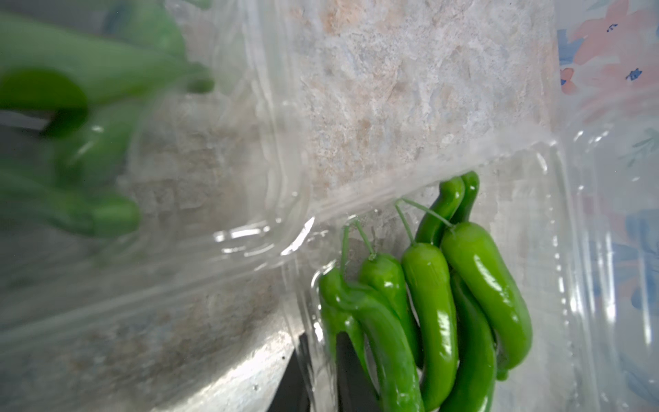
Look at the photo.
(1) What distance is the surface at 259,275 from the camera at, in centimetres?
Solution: 11.0 centimetres
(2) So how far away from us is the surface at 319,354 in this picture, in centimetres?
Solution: 12.3 centimetres
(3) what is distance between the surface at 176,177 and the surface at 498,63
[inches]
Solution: 11.6 inches
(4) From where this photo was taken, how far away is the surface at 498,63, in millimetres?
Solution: 227 millimetres
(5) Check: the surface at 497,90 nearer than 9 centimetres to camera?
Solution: no
